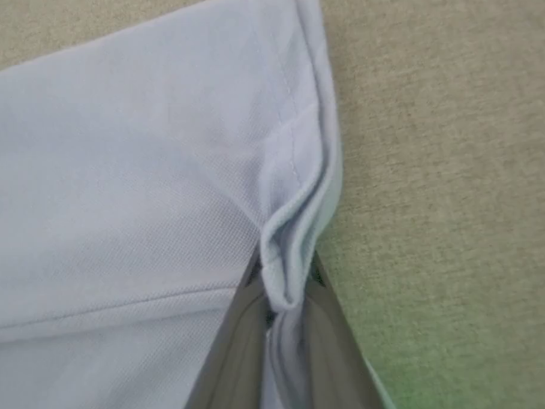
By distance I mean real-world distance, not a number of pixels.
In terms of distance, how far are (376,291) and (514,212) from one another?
51 millimetres

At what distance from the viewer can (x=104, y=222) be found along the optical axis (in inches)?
4.28

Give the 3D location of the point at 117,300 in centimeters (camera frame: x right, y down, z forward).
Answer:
(-5.3, 3.3, 10.2)

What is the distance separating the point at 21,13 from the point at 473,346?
10.51 inches

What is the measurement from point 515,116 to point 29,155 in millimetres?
187

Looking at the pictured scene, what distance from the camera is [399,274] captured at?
0.309 feet

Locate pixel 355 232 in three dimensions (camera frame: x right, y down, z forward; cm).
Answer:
(2.8, 0.9, 9.9)

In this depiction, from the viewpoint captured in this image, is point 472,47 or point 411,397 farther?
point 472,47

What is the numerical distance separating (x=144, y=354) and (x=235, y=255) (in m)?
0.04

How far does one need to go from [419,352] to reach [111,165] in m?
0.12

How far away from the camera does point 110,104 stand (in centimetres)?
11.7

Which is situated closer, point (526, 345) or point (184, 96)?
point (526, 345)

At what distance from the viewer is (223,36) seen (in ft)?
0.38

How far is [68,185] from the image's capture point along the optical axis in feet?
0.38

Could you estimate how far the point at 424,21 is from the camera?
11.4cm

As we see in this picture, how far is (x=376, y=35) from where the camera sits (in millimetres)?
116

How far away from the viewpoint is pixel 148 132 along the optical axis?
0.367 feet

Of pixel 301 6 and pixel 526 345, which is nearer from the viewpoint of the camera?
pixel 526 345

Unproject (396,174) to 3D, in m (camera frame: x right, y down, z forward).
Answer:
(0.043, -0.010, 0.101)

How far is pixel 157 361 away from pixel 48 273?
53 mm

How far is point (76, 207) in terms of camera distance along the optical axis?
113 millimetres
